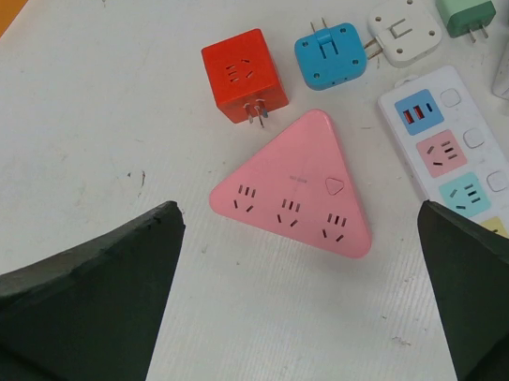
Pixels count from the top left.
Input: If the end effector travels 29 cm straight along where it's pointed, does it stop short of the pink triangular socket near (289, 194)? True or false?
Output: false
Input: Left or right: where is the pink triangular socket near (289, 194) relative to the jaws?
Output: left
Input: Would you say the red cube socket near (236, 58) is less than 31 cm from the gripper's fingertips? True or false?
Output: true
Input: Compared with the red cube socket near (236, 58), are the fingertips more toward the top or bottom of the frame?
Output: bottom
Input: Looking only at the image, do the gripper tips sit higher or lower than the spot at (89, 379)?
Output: higher
